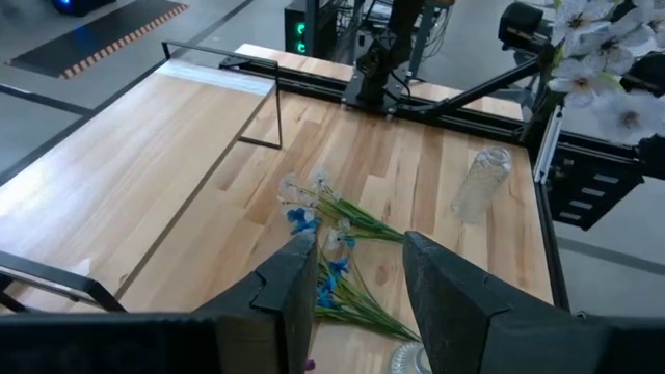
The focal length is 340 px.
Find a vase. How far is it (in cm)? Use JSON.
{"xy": [490, 166], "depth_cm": 49.7}
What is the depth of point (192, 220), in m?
0.53
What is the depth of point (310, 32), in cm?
188.3
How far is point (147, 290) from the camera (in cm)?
44.9
